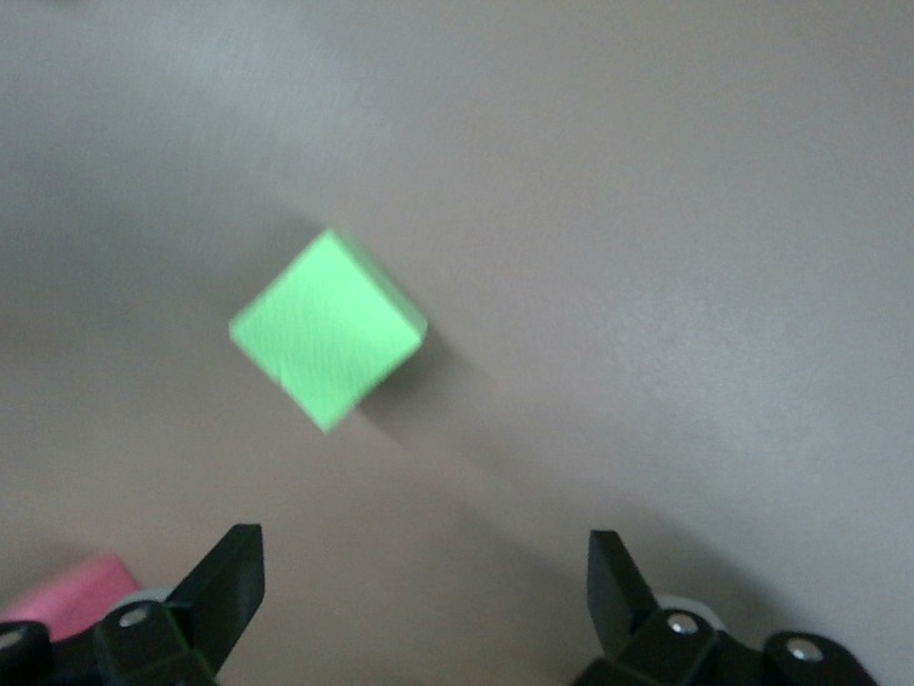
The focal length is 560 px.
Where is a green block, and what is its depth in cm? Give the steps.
Location: (332, 327)
Edge pixels: (279, 276), (380, 381)
Size in the image = √((380 − 279)² + (381 − 276)²) = 146 px
Actual size ≈ 6.0 cm
Depth = focal length × actual size / size in the image = 560 × 6.0 / 146 = 23.0 cm
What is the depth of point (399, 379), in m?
0.29
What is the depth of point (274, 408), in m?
0.30
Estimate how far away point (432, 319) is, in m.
0.29
